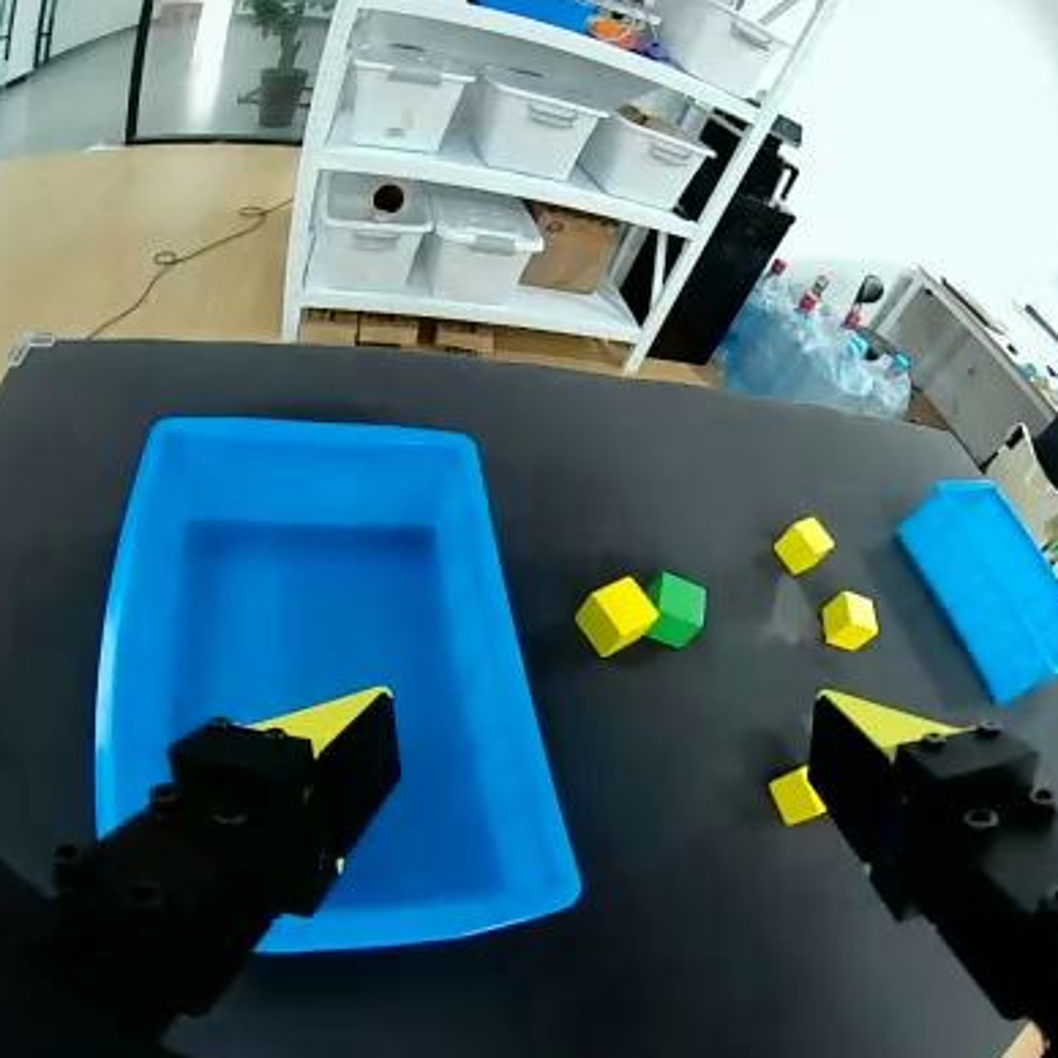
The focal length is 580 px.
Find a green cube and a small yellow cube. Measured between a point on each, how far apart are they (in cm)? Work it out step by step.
Green cube: at (680, 601), depth ≈ 33.4 cm
Small yellow cube: at (852, 620), depth ≈ 38.2 cm
Offset in the image plane ≈ 13.8 cm
Depth offset = 38.2 − 33.4 = 4.8 cm
Distance = √(offset in the image plane² + depth offset²) = √(13.8² + 4.8²) = 14.6 cm
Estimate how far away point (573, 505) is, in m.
0.389
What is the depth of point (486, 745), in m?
0.235
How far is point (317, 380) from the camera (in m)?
0.365
